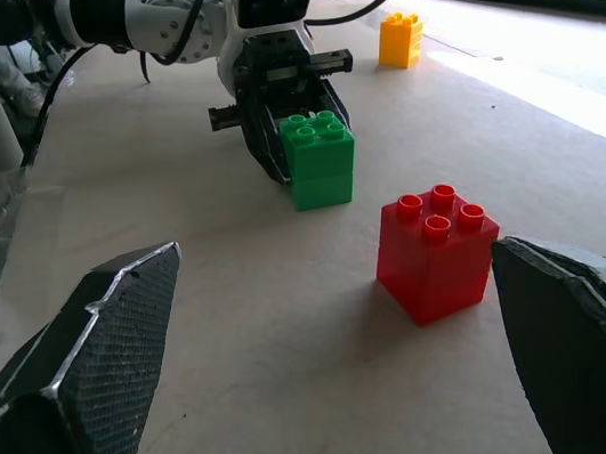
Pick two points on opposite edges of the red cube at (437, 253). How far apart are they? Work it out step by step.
Real size: about 5.3 cm
Opposite edges: (432, 322), (443, 184)
Size in pixels = sqrt((443 - 432)^2 + (322 - 184)^2) = 138 px
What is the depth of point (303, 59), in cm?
28.3
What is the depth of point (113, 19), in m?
0.34
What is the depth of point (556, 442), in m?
0.07
